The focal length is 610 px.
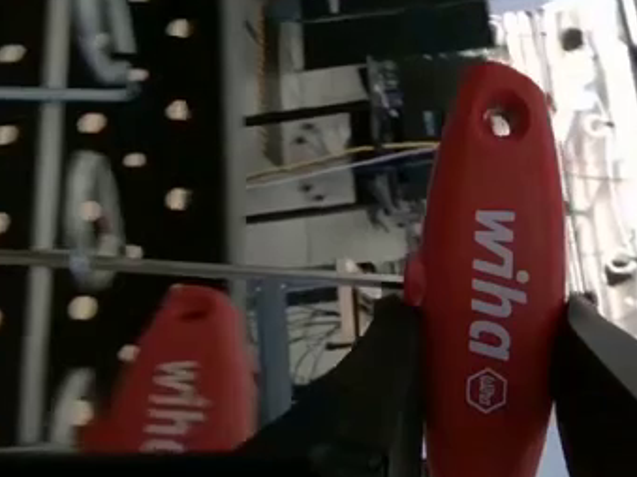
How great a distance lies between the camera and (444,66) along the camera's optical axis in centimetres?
279.6

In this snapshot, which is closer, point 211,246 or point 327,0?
point 211,246

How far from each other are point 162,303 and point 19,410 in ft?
0.14

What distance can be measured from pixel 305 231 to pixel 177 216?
3.35m

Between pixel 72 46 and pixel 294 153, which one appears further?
pixel 294 153

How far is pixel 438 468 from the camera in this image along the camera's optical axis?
0.09 meters

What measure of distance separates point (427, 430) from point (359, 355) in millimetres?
22

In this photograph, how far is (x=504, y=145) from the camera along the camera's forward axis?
92 millimetres

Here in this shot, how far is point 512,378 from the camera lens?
0.297 ft

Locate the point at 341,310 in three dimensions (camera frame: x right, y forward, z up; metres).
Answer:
(0.106, 2.626, -0.307)

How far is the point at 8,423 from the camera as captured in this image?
168mm

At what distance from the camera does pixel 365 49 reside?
4.30 m

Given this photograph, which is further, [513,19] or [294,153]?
[513,19]

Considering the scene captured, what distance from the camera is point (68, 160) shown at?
184mm

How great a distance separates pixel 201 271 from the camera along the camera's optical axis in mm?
162

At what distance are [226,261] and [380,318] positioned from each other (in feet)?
0.25

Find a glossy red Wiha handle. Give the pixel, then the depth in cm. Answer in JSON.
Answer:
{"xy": [474, 292], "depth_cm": 9.1}

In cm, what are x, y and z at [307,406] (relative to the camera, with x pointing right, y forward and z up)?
(-0.1, 6.9, -1.9)
